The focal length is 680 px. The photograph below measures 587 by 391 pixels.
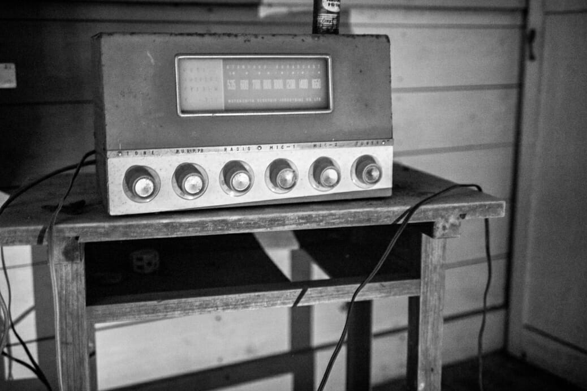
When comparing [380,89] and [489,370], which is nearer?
[380,89]

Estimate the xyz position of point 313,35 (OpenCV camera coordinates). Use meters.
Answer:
(0.03, -0.27, 1.14)

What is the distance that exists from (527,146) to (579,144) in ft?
0.57

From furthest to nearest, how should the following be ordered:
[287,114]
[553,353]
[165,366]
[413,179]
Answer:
[553,353] → [165,366] → [413,179] → [287,114]

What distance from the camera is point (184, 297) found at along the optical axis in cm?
113

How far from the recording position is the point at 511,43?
2068 mm

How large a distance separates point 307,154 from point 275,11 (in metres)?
0.70

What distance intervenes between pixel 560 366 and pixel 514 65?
0.92m

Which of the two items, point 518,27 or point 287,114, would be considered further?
point 518,27

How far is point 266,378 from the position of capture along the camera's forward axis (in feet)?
6.24

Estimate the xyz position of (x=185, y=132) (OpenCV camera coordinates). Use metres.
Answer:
(-0.17, -0.10, 1.08)

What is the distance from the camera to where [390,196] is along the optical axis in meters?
1.22

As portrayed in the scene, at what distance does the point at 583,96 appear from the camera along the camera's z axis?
6.34ft

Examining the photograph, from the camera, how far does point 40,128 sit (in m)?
1.55

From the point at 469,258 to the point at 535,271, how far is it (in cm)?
21

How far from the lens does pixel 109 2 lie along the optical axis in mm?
1548

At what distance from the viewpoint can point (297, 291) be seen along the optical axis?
46.5 inches

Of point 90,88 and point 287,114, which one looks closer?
point 287,114

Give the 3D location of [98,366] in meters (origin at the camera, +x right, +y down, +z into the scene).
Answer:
(-0.49, 0.43, 1.69)

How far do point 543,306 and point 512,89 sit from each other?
678 mm

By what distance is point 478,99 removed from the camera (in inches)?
80.9

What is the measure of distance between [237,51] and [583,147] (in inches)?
49.5

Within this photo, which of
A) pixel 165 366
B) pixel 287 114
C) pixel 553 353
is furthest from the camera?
pixel 553 353
